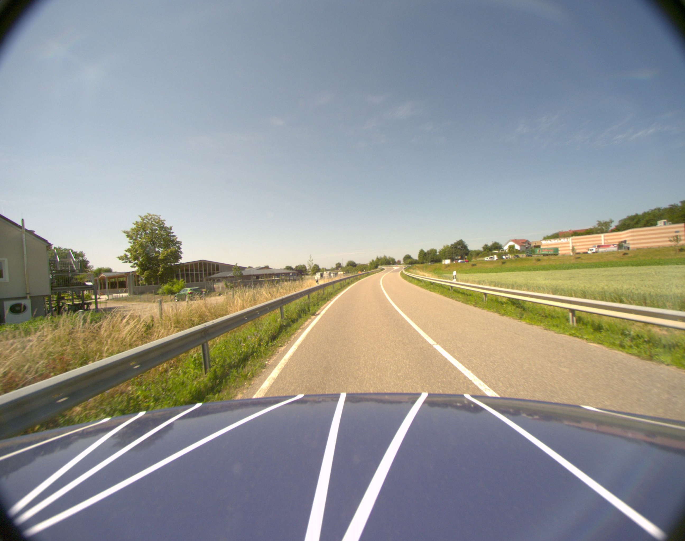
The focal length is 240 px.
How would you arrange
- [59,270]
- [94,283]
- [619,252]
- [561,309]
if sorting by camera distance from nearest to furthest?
[561,309], [94,283], [59,270], [619,252]

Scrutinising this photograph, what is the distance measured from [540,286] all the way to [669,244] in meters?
98.0

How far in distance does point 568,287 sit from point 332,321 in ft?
56.0

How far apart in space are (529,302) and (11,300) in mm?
30922

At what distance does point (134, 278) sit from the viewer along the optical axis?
169ft

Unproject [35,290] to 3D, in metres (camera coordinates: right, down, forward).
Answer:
(-22.89, 1.27, 17.84)

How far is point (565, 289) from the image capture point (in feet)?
50.6

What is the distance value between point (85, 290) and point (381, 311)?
26.2 m

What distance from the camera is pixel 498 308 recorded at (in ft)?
29.7

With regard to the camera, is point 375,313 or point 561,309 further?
point 375,313

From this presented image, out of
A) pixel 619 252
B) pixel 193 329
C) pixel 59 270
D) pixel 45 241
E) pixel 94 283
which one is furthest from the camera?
pixel 619 252

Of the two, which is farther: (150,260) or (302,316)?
(150,260)

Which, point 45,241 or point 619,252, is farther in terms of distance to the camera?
point 619,252

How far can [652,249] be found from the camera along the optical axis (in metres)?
70.0

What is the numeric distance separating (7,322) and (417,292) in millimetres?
28713

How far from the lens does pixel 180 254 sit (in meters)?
45.9

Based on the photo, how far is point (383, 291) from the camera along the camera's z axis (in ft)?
57.9

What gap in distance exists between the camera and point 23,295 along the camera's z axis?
17.4 m

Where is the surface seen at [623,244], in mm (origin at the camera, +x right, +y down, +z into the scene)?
(90459, -9183, 77883)

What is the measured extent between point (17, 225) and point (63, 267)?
6.86 m

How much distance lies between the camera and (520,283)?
67.7ft

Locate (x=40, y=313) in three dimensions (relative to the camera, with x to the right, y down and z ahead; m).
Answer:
(-22.92, 3.07, 18.15)

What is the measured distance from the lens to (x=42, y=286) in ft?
59.5
